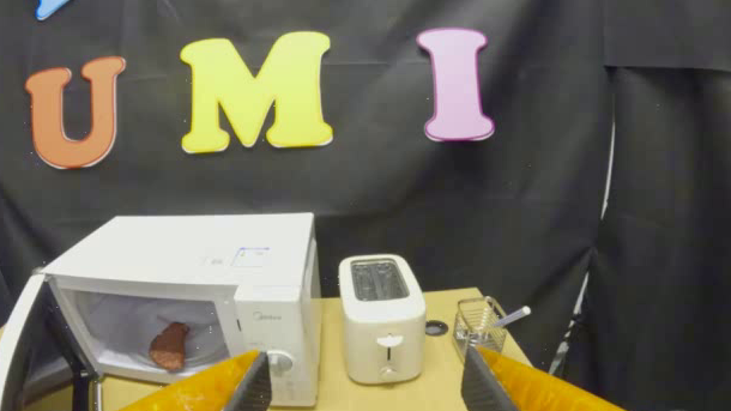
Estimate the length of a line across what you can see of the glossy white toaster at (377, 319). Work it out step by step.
Physical size ≈ 12.2 cm
Edges: (343, 322), (425, 316)
Apparent size = sqrt((425 - 343)^2 + (322 - 316)^2) = 82 px
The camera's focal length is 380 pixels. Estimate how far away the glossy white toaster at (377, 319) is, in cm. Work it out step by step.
Distance = focal length * physical size / apparent size = 380 * 12.2 / 82 = 56.5 cm
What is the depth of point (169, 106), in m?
0.81
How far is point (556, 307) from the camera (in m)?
1.02
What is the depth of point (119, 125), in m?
0.80
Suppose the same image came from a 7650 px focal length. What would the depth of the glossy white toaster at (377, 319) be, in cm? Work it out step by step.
Distance = focal length * physical size / apparent size = 7650 * 12.2 / 82 = 1138.2 cm
